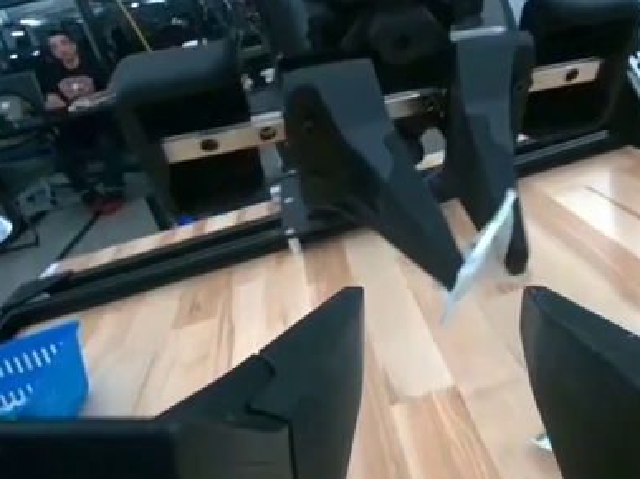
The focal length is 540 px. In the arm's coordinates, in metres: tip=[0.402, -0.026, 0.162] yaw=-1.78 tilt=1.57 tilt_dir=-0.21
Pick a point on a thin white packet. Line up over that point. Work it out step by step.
Thin white packet: pixel (487, 248)
Going straight down, the gripper lands: below the image
Gap right in the image ≈ 0.014 m
Gap up in the image ≈ 0.037 m
Image right, in the arm's axes = (cos(yaw), sin(yaw)) = (cos(-1.78), sin(-1.78)) = (-0.208, -0.978)
Image up, in the arm's axes = (-sin(yaw), cos(yaw)) = (0.978, -0.208)
Move = gap right × image right + gap up × image up = 0.014 × (-0.208, -0.978) + 0.037 × (0.978, -0.208) = (0.033, -0.021) m
New position = tip + move = (0.402, -0.026) + (0.033, -0.021) = (0.435, -0.047) m
Length of the move = √(0.033² + (-0.021)²) = 0.039 m
Lined up before the move (within 0.02 m)? 0.039 ≥ 0.02, so no
